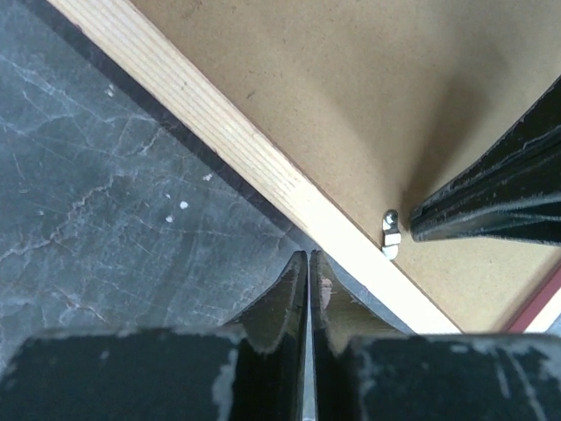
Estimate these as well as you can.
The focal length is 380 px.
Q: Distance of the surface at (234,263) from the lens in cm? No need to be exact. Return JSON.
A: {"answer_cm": 16}
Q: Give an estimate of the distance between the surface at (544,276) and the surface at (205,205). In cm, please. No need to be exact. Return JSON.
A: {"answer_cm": 19}
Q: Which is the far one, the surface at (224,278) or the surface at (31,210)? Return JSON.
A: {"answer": "surface at (224,278)"}
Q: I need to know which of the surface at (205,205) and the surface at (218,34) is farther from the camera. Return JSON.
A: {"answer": "surface at (205,205)"}
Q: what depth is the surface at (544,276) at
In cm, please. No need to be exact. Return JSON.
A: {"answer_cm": 20}
